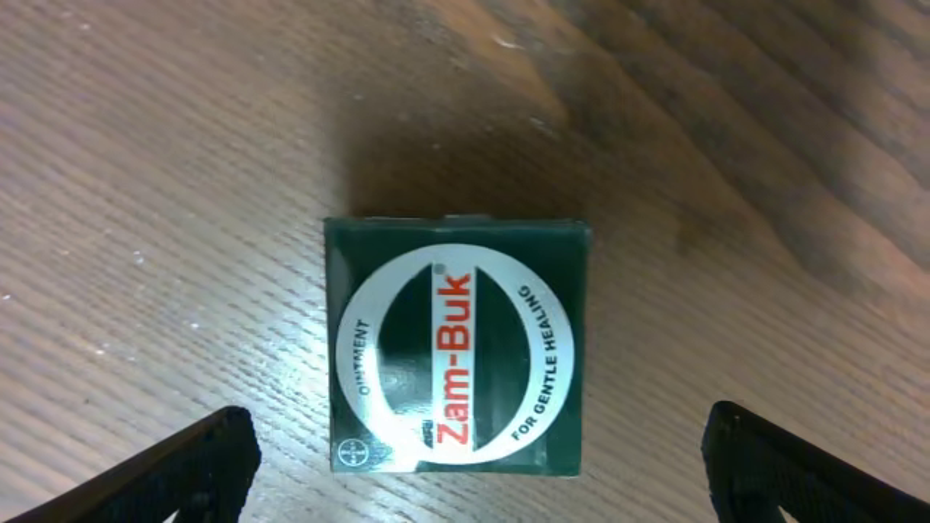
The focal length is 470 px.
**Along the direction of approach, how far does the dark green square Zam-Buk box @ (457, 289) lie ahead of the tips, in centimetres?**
2.4 centimetres or so.

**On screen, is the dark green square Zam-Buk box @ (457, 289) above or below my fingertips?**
The dark green square Zam-Buk box @ (457, 289) appears above the fingertips in the frame.

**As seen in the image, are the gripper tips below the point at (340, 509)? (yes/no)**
No.

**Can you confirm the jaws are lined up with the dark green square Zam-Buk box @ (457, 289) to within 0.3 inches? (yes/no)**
no

